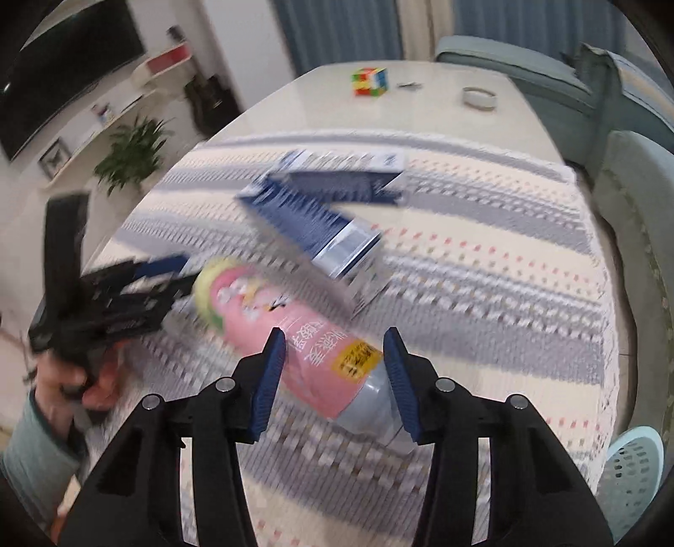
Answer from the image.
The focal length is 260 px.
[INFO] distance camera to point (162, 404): 6 centimetres
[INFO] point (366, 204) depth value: 24 centimetres
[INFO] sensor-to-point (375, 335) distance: 17 centimetres
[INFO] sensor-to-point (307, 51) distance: 153 centimetres
